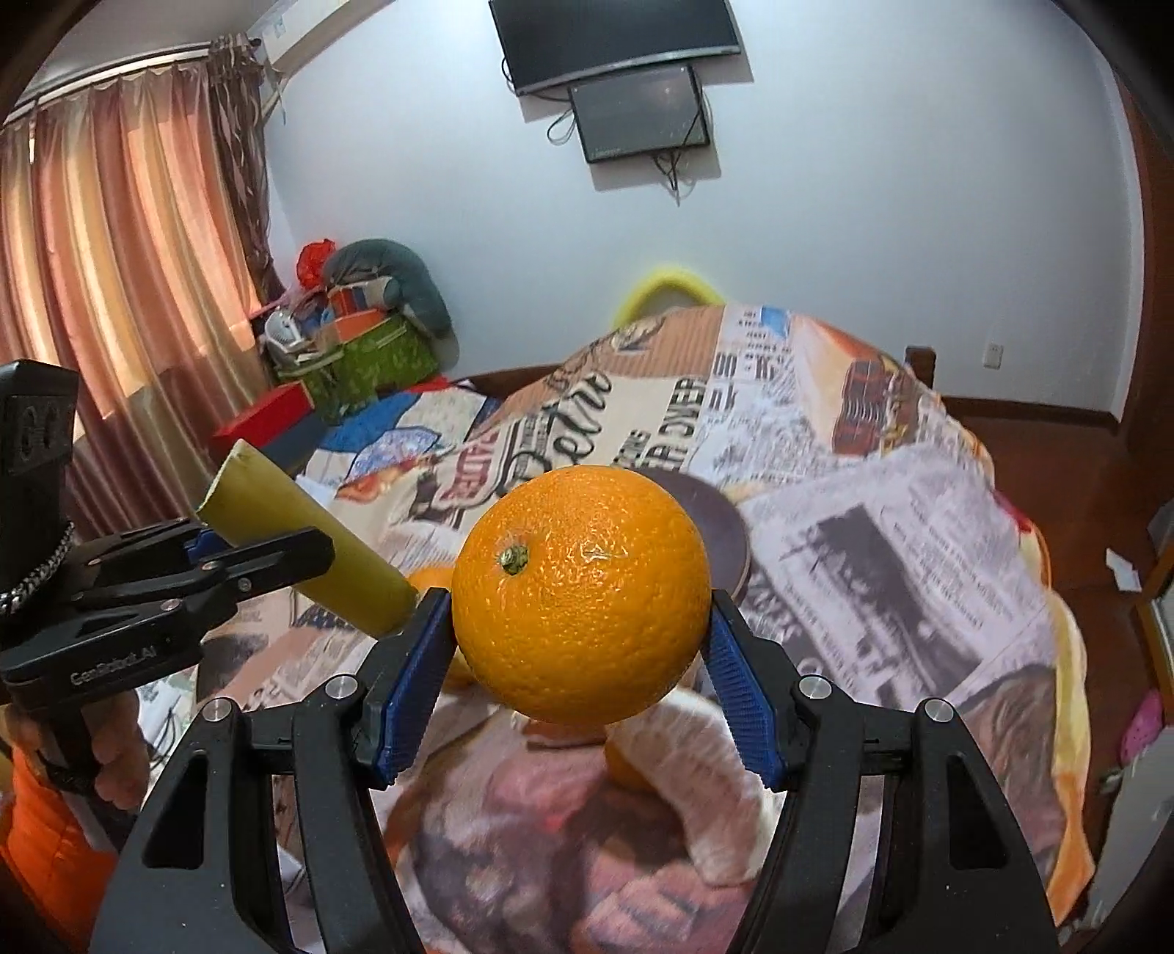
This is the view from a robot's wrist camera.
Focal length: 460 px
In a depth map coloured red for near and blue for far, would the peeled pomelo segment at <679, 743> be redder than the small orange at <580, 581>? no
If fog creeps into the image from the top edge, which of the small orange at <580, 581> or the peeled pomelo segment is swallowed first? the small orange
